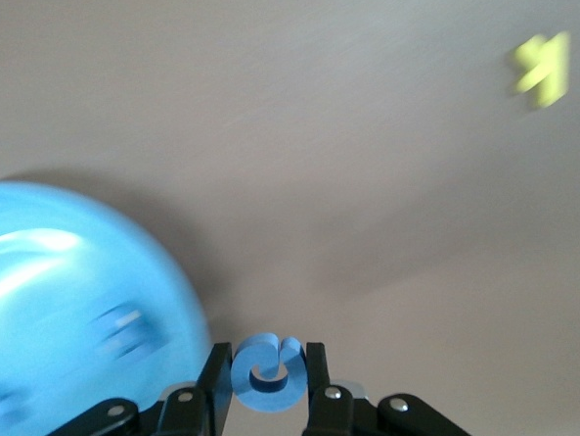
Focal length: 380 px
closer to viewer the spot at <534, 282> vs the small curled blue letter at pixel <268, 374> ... small curled blue letter at pixel <268, 374>
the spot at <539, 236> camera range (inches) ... 9.1
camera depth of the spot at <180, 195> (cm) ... 21.9
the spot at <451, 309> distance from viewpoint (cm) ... 24.0
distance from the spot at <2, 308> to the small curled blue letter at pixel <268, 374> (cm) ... 18.2
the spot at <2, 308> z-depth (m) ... 0.224
